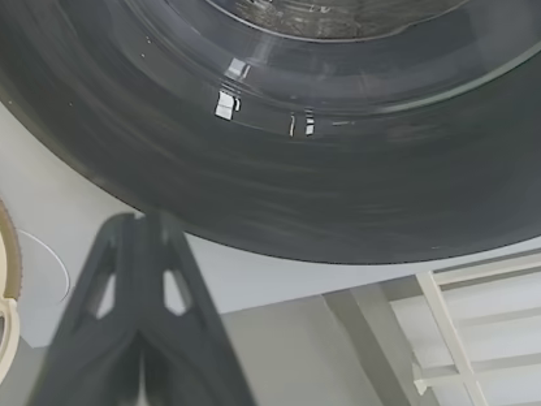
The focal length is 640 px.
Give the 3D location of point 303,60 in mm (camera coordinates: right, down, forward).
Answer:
(22, -90, 404)

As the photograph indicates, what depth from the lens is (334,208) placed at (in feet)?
1.332

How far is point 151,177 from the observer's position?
39.8 cm

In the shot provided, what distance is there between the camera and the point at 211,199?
0.407 metres

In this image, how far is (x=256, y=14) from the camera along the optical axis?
15.62 inches

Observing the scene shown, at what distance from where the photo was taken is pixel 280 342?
127.4 cm

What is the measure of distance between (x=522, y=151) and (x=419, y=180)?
56mm

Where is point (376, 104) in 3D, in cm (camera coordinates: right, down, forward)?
(6.3, -5.9, 38.9)

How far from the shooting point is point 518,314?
183.1 centimetres

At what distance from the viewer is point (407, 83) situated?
38.9cm

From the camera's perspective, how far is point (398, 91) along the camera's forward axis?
15.37 inches

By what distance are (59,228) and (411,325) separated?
1617mm

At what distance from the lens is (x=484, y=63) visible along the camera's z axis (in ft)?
1.231

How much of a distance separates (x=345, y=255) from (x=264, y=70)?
12.9 cm

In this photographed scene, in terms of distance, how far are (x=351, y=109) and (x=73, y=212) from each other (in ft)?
0.763

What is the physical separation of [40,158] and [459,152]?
0.285m

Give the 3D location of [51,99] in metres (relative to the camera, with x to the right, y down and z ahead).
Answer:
(-0.133, -0.061, 0.367)
